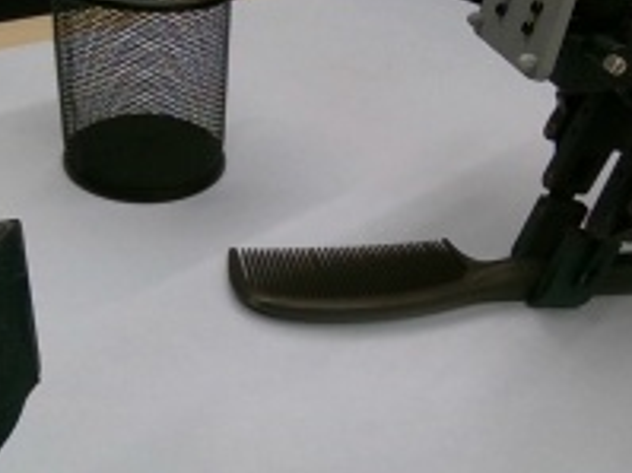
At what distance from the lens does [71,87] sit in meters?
0.309

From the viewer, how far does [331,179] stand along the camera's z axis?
1.235 feet

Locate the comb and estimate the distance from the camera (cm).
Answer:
(392, 284), 29.7 cm

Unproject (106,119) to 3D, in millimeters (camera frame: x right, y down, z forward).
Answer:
(-94, -53, 310)

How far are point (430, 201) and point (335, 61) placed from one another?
0.189m

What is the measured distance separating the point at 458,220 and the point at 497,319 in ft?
0.246

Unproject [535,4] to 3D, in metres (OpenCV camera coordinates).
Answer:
(0.072, -0.076, 0.226)

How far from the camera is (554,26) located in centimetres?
21.6

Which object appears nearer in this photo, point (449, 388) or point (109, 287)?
point (449, 388)

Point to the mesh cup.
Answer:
[138,71]

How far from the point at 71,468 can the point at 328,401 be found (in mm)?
89

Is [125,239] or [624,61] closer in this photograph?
[624,61]

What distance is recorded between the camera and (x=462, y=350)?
27.9 centimetres

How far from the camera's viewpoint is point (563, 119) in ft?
0.988

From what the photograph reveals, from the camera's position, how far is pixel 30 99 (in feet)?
1.336

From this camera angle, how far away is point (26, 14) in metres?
1.082

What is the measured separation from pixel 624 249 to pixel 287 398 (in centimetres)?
20.3

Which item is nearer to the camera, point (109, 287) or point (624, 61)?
point (624, 61)

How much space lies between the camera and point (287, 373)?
0.258m
